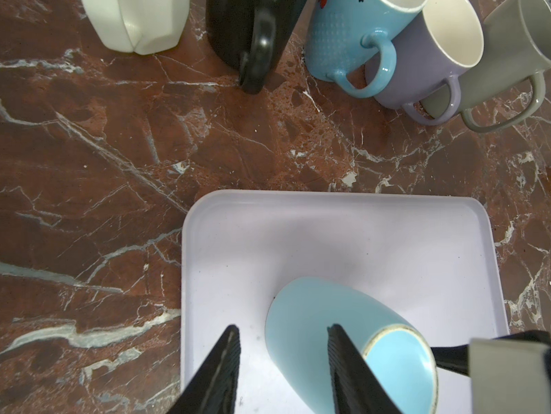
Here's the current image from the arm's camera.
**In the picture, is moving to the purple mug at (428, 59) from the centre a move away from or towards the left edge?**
Away from

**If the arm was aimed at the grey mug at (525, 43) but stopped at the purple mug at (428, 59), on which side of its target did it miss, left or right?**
Left

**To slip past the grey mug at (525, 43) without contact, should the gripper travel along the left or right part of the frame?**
Left

